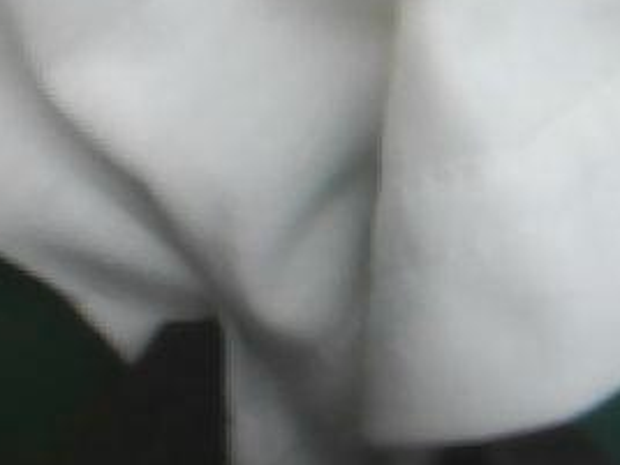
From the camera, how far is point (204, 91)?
10.4cm

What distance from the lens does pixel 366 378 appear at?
10.8cm

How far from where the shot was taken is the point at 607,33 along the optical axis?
0.103 m

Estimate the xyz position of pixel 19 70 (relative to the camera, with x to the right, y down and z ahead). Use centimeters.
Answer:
(-2.7, -1.5, 10.5)

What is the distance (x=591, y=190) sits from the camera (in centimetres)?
10.4

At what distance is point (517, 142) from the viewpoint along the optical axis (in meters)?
0.102

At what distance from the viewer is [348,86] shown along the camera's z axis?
10.4 centimetres

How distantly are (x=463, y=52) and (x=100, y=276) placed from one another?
0.041 metres

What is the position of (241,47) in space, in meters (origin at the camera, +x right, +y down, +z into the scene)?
(-0.006, -0.017, 0.104)

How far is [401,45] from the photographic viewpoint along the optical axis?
100 mm

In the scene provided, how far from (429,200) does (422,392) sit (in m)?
0.018

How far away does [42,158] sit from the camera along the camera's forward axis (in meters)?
0.106

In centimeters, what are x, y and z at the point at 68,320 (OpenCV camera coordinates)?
(-2.3, 0.8, 11.3)

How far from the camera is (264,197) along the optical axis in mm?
105

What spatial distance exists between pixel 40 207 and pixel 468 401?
1.68 inches

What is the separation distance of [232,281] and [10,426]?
0.027 meters
